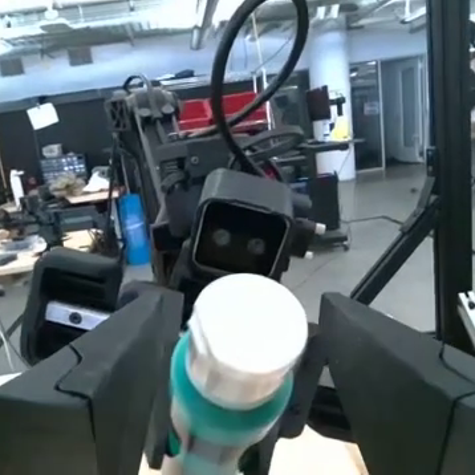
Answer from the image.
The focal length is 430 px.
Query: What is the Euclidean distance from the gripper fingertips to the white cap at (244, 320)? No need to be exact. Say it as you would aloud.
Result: one centimetre
